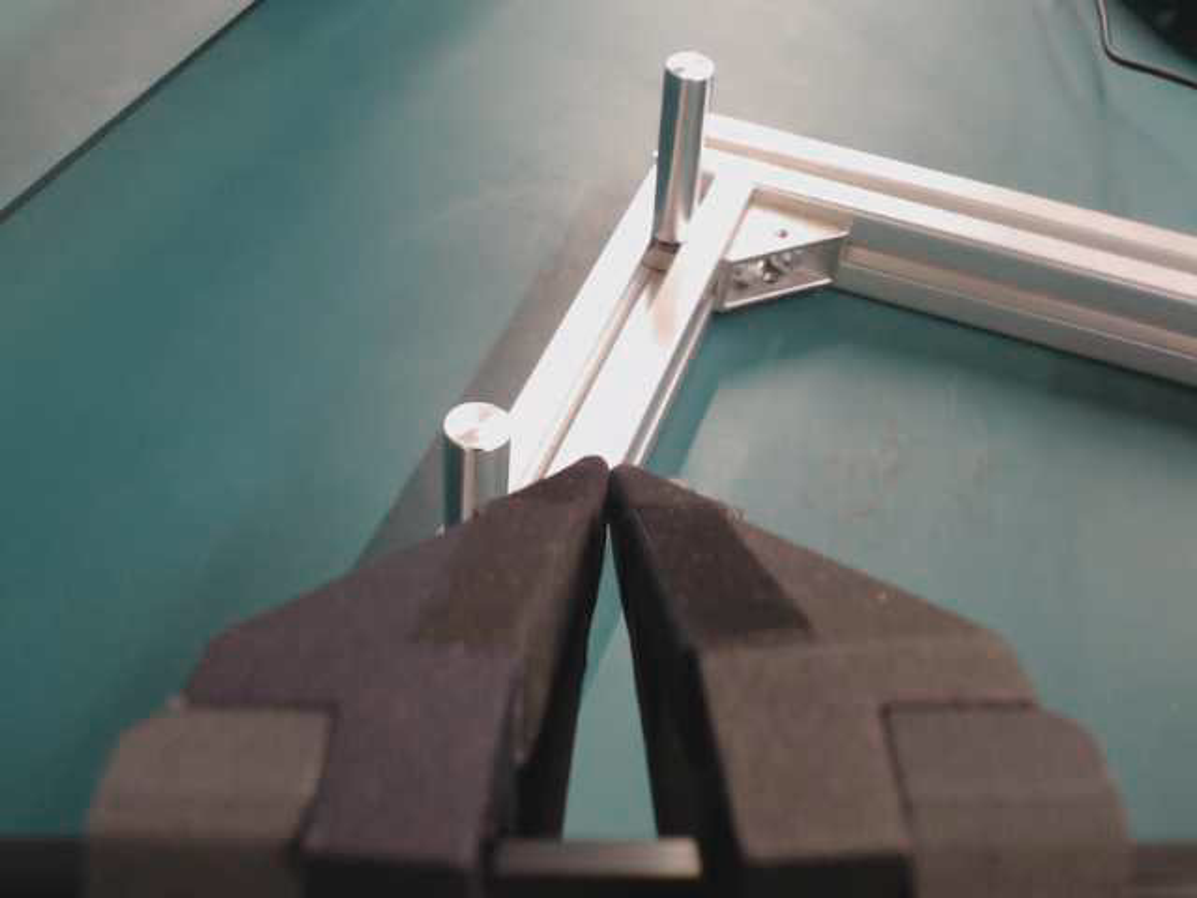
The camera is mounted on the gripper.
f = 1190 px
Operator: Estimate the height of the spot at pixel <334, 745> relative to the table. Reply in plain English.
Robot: It's 0.174 meters up.
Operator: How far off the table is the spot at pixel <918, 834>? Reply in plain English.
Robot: It's 0.179 meters up.
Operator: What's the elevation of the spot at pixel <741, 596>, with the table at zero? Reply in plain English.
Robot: Its height is 0.167 meters.
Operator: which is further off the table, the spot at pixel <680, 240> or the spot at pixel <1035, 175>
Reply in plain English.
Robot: The spot at pixel <680, 240> is higher.
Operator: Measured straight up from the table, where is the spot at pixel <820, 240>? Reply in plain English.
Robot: It's 0.023 meters up.
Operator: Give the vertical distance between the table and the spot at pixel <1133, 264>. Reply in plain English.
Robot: Its height is 0.028 meters.
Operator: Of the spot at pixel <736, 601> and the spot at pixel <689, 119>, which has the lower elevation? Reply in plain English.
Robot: It's the spot at pixel <689, 119>.
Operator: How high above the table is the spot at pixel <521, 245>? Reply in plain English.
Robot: Its height is 0.000 meters.
